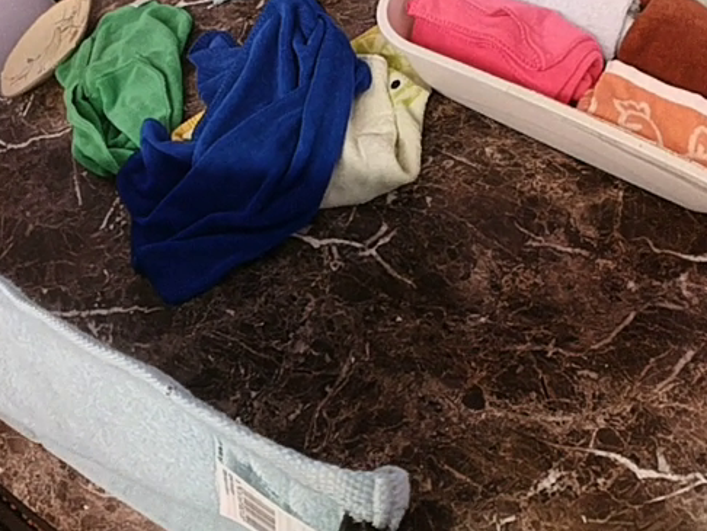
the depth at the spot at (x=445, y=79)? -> 35.3 cm.
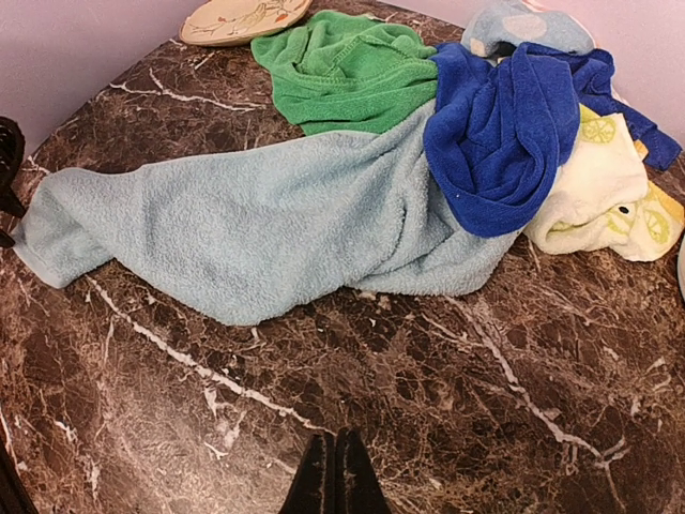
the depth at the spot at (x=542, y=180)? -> 21.6 cm.
